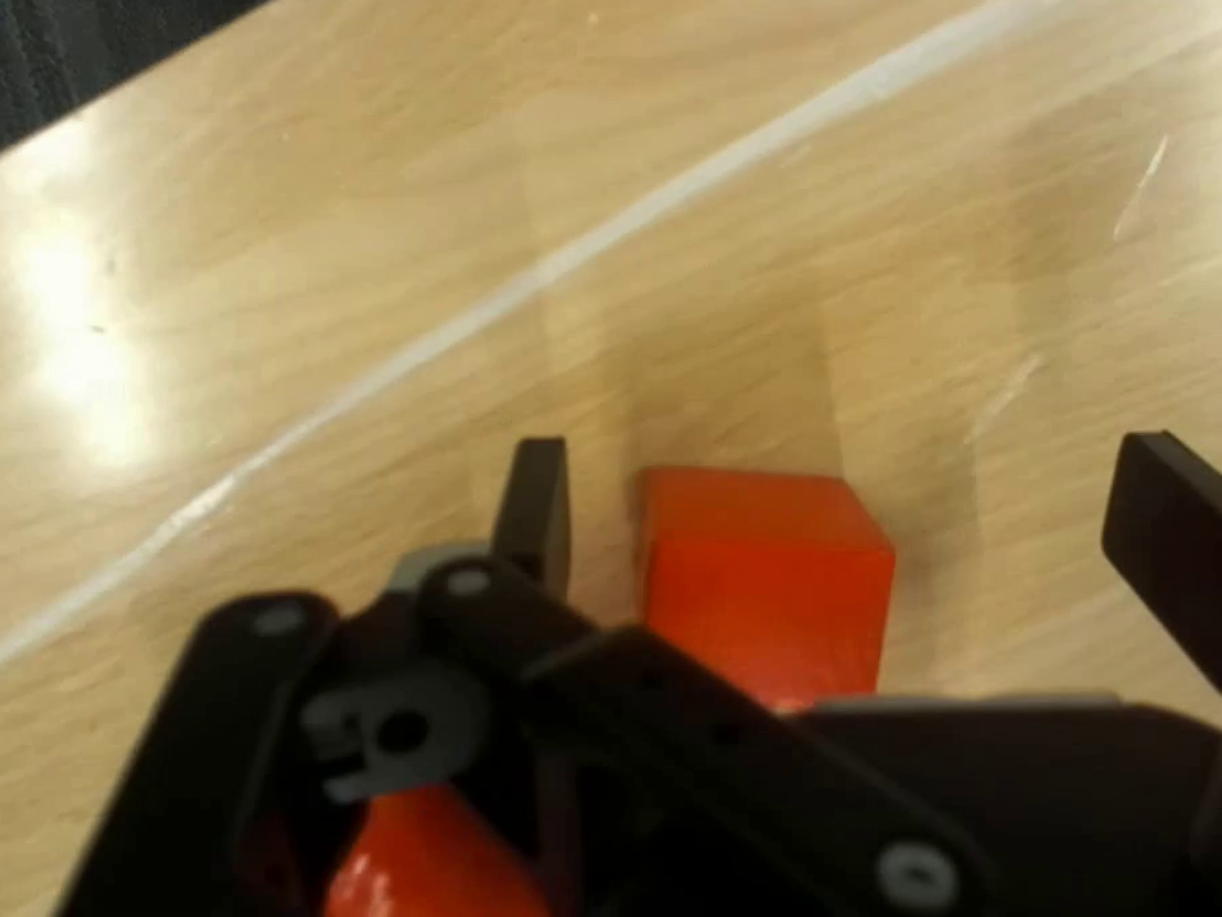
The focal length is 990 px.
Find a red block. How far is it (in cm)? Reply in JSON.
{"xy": [765, 542], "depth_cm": 14.3}
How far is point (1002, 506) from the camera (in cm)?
18.3
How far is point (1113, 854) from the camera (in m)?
0.077
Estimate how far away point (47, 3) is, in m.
0.191
